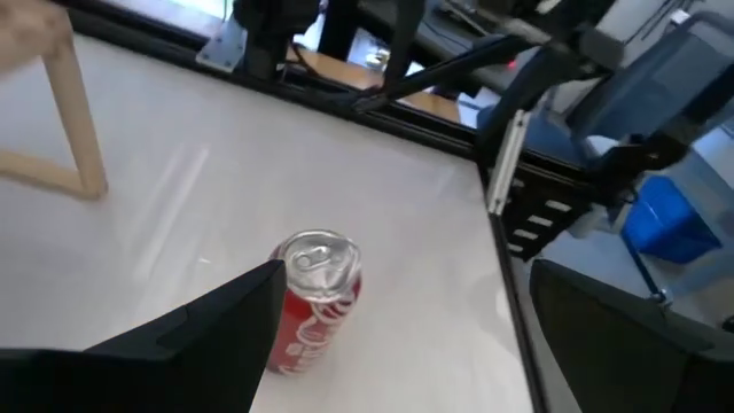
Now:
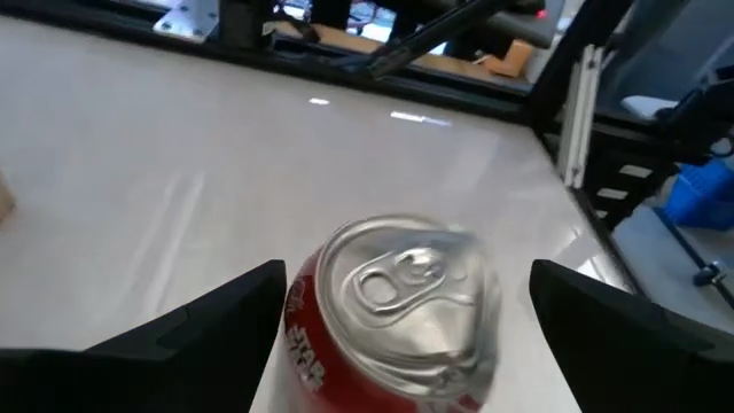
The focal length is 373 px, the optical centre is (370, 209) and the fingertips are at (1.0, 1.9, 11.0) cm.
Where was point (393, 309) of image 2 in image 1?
[307, 269]
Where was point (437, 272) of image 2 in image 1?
[328, 257]
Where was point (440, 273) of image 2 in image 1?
[329, 257]
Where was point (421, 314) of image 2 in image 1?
[317, 272]
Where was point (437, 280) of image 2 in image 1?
[327, 260]
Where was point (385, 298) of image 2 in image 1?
[306, 265]
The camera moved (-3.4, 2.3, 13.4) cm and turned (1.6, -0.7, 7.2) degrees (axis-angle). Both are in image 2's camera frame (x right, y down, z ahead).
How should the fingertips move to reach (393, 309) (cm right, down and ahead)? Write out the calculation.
Match in image 1: (307, 269)
Lens distortion: small
Without the rotation = (307, 269) rotated by (-1.6, 0.7, -7.2) degrees = (320, 287)
Disparity in x = 320 − 393 = -73 px
Pixels from centre = 320 − 370 = -50 px
Depth = (focal length × move right − pixels from centre × move ahead) / disparity = (373 × (-3.4) − (-50) × 13.4) / (-73) = (-1268.2 − (-670)) / (-73) = -598.2 / (-73) = 8.2 cm
Right of the camera = (x − centre x) × depth / focal length = (393 − 370) × 8.2 / 373 = 0.5 cm
Down from the camera = (y − centre y) × depth / focal length = (309 − 209) × 8.2 / 373 = 2.2 cm
From the fingertips = (right, down, depth) − fingertips = (0.5, 2.2, 8.2) − (1.0, 1.9, 11.0) = (-0.5, 0.3, -2.8) cm
Would the fingertips close on that exact spot? maybe
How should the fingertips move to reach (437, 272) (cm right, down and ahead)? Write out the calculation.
Match in image 1: (328, 257)
Lens distortion: small
Without the rotation = (328, 257) rotated by (-1.6, 0.7, -7.2) degrees = (339, 272)
Disparity in x = 339 − 437 = -98 px
Pixels from centre = 339 − 370 = -31 px
Depth = (focal length × move right − pixels from centre × move ahead) / disparity = (373 × (-3.4) − (-31) × 13.4) / (-98) = (-1268.2 − (-415.4)) / (-98) = -852.8 / (-98) = 8.7 cm
Right of the camera = (x − centre x) × depth / focal length = (437 − 370) × 8.7 / 373 = 1.6 cm
Down from the camera = (y − centre y) × depth / focal length = (272 − 209) × 8.7 / 373 = 1.5 cm
From the fingertips = (right, down, depth) − fingertips = (1.6, 1.5, 8.7) − (1.0, 1.9, 11.0) = (0.6, -0.4, -2.3) cm
Would the fingertips close on that exact spot? maybe
